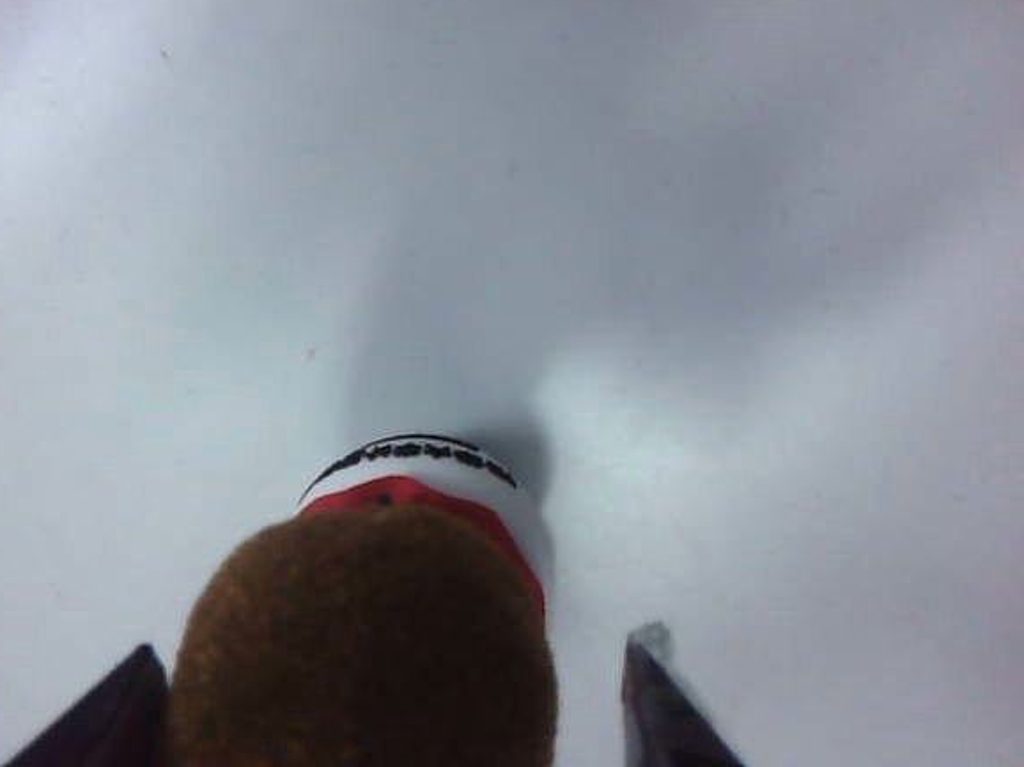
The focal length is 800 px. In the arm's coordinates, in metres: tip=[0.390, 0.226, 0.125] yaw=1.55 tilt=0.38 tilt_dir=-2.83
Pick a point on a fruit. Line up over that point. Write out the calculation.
Fruit: pixel (365, 643)
Where the gripper would land: (391, 652)
Error right in the picture ≈ 0.000 m
Error up in the picture ≈ 0.008 m
Picture right, in the arm's axes = (cos(yaw), sin(yaw)) = (cos(1.55), sin(1.55)) = (0.021, 1.000)
Picture up, in the arm's axes = (-sin(yaw), cos(yaw)) = (-1.000, 0.021)
Move = error right · picture right + error up · picture up = 0.000 · (0.021, 1.000) + 0.008 · (-1.000, 0.021) = (-0.008, 0.000) m
Target = tip + move = (0.390, 0.226) + (-0.008, 0.000) = (0.382, 0.226) m
Distance to move = √((-0.008)² + 0.000²) = 0.008 m
Lined up already (within 0.02 m)? 0.008 < 0.02, so yes
